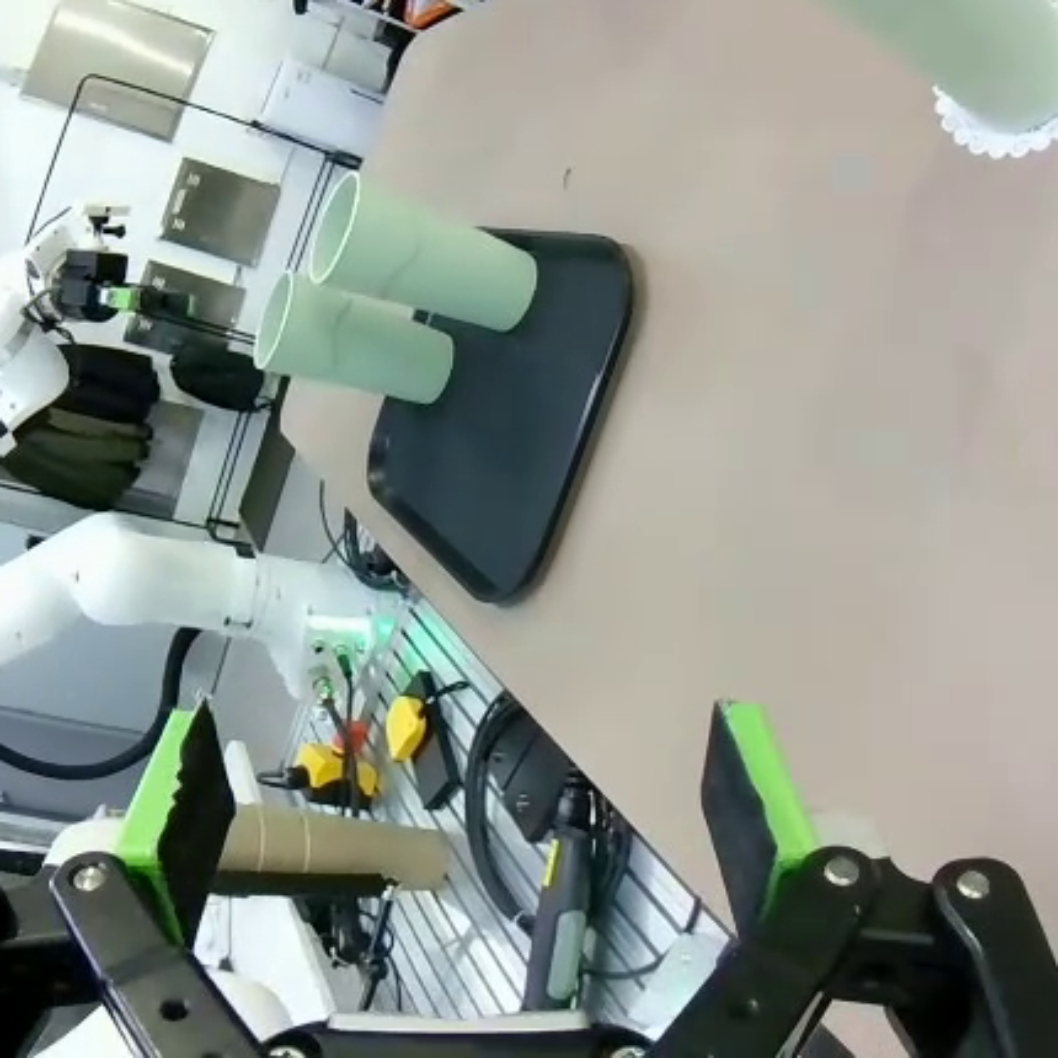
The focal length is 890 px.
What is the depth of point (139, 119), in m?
3.810
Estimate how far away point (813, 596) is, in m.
0.381
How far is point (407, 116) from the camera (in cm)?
105.5
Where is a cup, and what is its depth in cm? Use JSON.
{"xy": [380, 244], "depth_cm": 59.8}
